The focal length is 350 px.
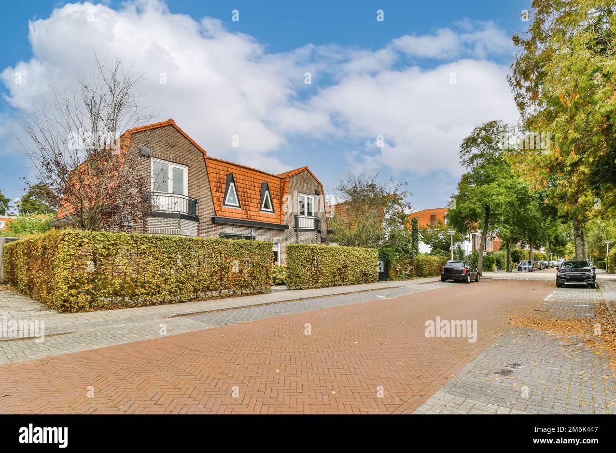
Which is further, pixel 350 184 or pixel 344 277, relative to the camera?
pixel 350 184

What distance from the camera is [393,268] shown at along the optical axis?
2543 centimetres

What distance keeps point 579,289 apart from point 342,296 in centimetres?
1434

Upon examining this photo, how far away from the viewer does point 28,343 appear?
6.89 m

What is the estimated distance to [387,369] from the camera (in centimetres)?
541

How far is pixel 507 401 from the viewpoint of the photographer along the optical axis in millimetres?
4226

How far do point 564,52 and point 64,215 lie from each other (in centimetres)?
1704

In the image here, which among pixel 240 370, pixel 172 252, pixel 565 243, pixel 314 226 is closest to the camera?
pixel 240 370

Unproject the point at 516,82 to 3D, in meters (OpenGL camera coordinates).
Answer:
(6.46, 4.46, -10.85)

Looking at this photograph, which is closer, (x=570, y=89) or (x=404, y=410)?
(x=404, y=410)

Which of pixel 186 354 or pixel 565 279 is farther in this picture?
pixel 565 279

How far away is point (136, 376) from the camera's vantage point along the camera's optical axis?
4970 mm

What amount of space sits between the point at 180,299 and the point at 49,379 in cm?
726

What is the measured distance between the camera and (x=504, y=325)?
915 cm

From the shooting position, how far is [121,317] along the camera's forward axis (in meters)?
9.26

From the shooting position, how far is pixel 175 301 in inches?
471

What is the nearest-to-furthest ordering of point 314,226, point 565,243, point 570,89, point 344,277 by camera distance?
point 570,89, point 344,277, point 314,226, point 565,243

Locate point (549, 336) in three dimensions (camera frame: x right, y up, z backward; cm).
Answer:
(543, -247, -787)

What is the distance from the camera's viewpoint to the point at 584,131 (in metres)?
7.31

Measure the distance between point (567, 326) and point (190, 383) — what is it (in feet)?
30.7

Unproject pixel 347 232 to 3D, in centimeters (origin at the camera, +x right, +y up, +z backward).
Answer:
(269, -43, -2389)

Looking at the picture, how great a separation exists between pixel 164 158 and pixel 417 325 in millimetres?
14047

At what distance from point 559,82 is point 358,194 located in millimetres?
18102
